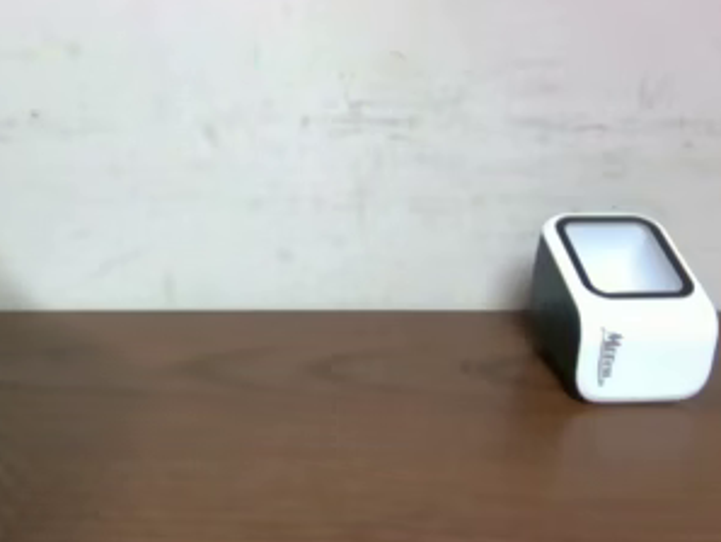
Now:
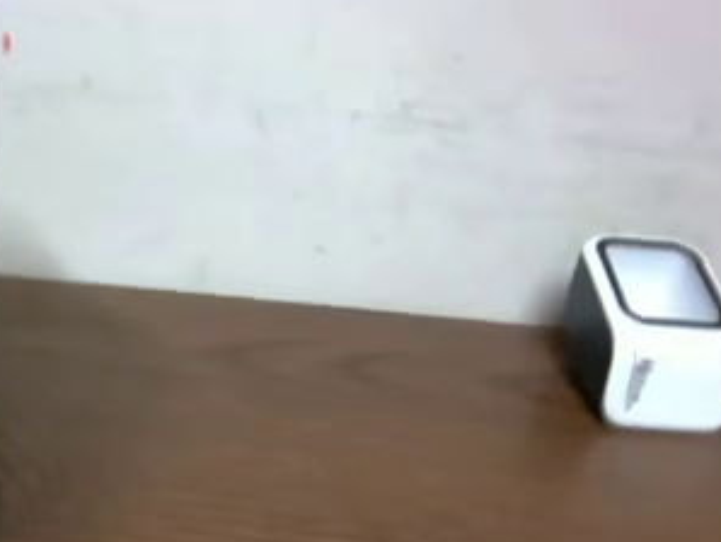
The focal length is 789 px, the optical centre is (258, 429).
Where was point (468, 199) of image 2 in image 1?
[425, 192]
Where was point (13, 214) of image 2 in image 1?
out of view
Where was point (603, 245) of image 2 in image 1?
[562, 225]
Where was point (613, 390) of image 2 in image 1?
[584, 367]
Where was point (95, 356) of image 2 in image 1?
[69, 383]
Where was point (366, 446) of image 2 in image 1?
[344, 446]
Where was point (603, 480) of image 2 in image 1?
[581, 457]
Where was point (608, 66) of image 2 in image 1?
[548, 48]
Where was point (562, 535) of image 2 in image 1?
[544, 517]
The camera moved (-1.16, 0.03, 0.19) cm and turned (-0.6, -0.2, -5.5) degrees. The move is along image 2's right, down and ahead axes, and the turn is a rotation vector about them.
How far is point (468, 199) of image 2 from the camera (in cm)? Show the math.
Same point in image 1: (425, 192)
Lens distortion: small
Corrected for the turn = (425, 192) rotated by (0.6, 0.2, 5.5) degrees = (451, 200)
Shift in x = 451 - 468 = -17 px
Pixels from centre = 451 - 258 = 193 px
Depth = (focal length * move right - pixels from centre * move ahead) / shift = (789 * (-1.16) - 193 * 0.19) / (-17) = (-915.24 - 36.67) / (-17) = -951.91 / (-17) = 56.0 cm
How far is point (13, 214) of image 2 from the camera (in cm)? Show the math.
Same point in image 1: out of view, so can't triangulate
Depth ~ 58.2 cm
